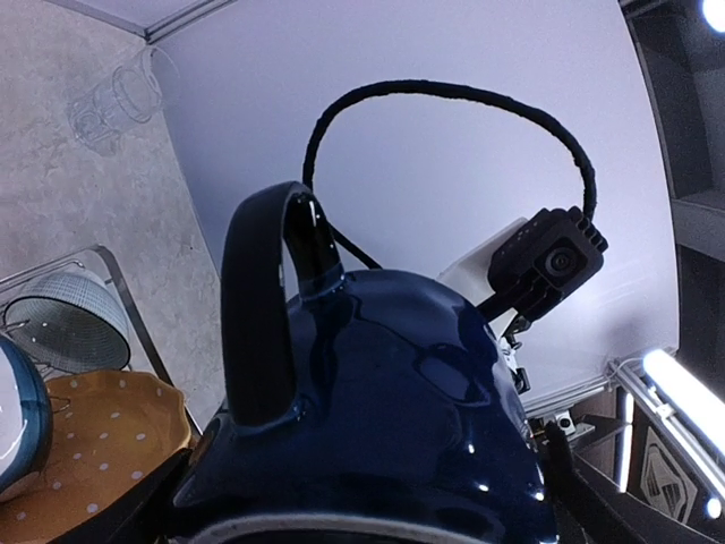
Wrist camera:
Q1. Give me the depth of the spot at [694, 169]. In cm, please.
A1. It's roughly 223.1 cm from the lens.

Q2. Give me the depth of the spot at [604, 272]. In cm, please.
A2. Around 73.7 cm.

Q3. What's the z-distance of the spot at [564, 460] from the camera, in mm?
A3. Approximately 80 mm.

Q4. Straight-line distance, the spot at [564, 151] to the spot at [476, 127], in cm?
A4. I'd say 18.3 cm.

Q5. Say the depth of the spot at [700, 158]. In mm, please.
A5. 2192 mm.

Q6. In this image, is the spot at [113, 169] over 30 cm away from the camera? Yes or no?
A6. Yes

